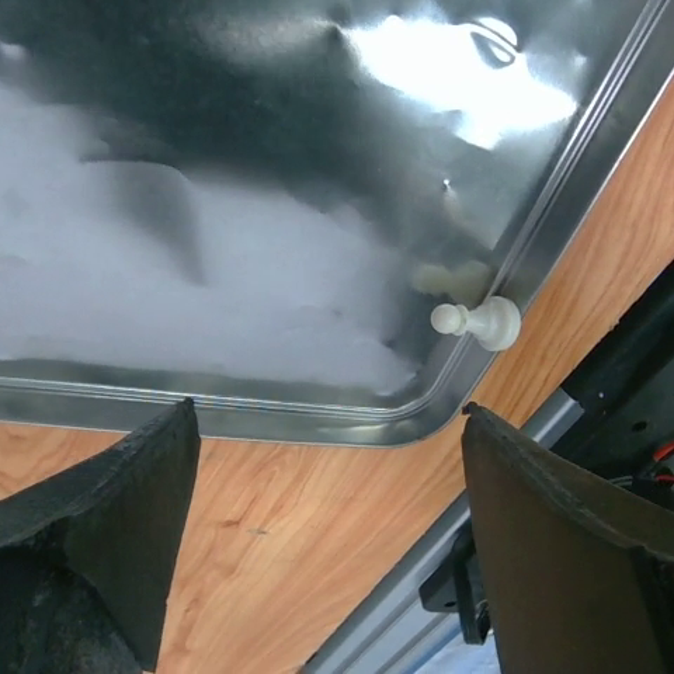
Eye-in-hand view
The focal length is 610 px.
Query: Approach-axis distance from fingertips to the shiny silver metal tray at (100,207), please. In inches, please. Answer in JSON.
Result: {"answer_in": 1.3}
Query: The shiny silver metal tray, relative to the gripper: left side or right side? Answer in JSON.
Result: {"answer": "left"}
